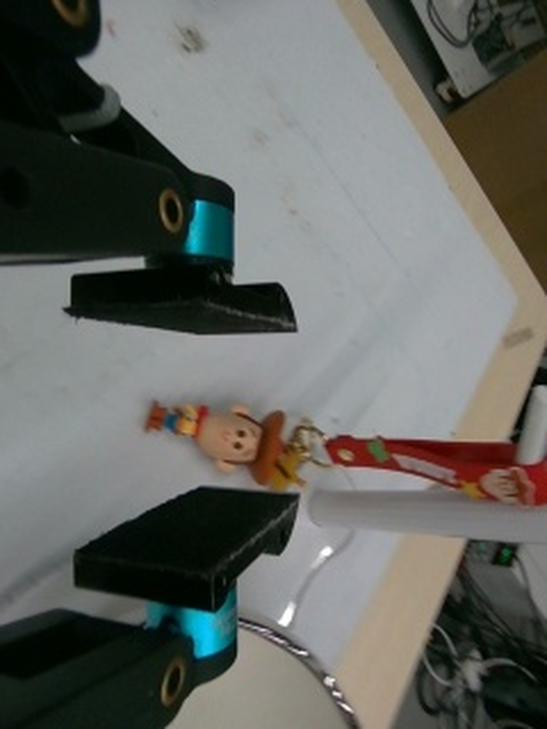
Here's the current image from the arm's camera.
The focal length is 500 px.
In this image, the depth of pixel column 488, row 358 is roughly 17.0 inches.
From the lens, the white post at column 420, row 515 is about 8.8 inches away.
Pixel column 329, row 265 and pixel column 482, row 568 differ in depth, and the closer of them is pixel column 329, row 265.
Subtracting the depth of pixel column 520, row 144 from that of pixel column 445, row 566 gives -45.3 inches.
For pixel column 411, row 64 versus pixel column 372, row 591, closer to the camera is pixel column 372, row 591.
